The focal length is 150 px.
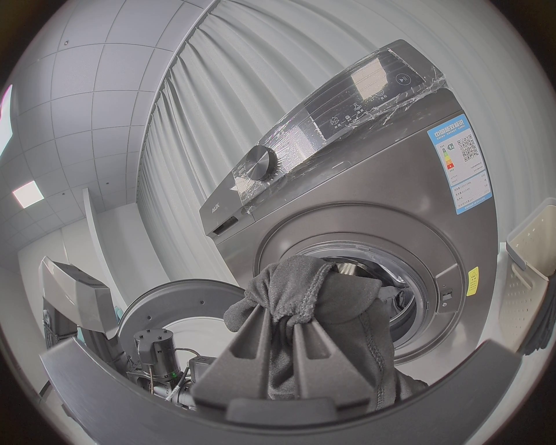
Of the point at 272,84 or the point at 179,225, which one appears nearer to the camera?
the point at 272,84

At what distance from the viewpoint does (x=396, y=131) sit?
13.5 centimetres

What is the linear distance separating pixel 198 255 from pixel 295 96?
5.846ft

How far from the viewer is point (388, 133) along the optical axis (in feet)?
0.462

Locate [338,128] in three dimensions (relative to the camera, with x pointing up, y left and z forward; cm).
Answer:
(12.0, -7.7, 16.6)

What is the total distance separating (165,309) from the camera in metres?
0.254

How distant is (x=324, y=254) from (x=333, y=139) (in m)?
0.180

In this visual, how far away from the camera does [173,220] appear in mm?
1779

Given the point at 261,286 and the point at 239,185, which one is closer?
the point at 261,286

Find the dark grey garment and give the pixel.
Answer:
[353,313]

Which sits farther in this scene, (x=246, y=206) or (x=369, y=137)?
(x=246, y=206)

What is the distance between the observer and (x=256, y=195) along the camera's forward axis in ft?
0.890

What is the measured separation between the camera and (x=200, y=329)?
0.276m

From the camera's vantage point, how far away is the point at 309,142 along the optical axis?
0.639 ft

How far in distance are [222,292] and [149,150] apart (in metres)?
2.841

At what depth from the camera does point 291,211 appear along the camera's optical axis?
254mm

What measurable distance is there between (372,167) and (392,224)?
0.277 ft

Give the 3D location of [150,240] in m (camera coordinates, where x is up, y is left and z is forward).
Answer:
(-0.500, 3.373, 3.193)
